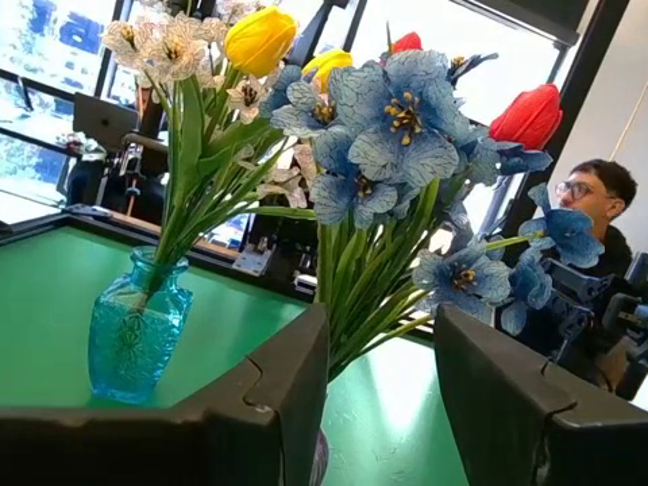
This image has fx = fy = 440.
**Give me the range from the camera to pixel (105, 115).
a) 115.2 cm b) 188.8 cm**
b

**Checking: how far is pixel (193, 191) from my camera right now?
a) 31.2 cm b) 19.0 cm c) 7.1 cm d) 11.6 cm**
a

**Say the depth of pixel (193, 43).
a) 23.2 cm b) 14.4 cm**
a

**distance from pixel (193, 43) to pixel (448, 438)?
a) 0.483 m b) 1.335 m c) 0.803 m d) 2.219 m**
a

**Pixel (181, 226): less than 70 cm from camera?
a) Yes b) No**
a

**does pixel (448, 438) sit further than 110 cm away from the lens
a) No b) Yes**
a

